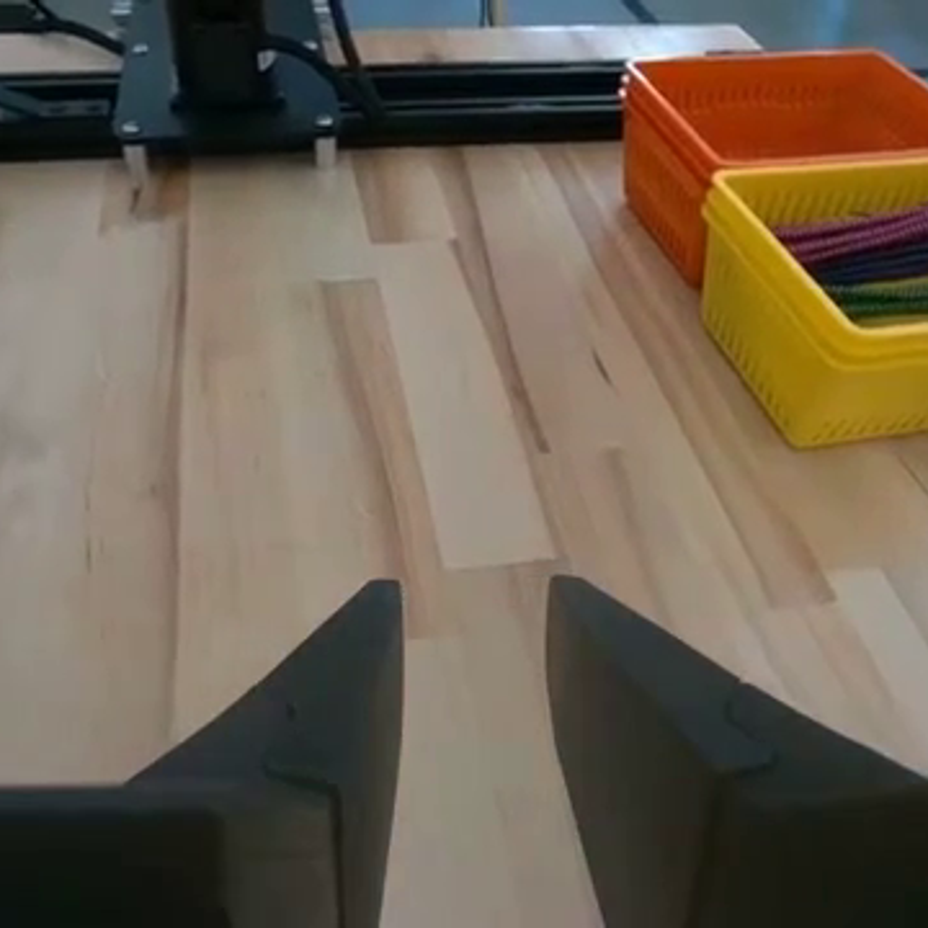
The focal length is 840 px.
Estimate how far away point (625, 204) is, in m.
0.47
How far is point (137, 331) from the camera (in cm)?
37.8
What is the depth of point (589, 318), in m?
0.40
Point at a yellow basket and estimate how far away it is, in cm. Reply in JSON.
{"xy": [854, 382], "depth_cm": 30.4}
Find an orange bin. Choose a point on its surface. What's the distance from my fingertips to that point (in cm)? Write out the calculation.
Where the fingertips would meet: at (483, 612), depth ~ 10.9 cm
Orange bin: at (723, 112), depth ~ 45.4 cm
Ahead = object depth - fingertip depth = 45.4 - 10.9 = 34.5 cm
Right of the fingertips ~ 16.5 cm
Down from the fingertips ~ -21.4 cm
Straight-line distance = sqrt(ahead**2 + right**2 + down**2) = sqrt(34.5**2 + 16.5**2 + (-21.4)**2) = 43.8 cm
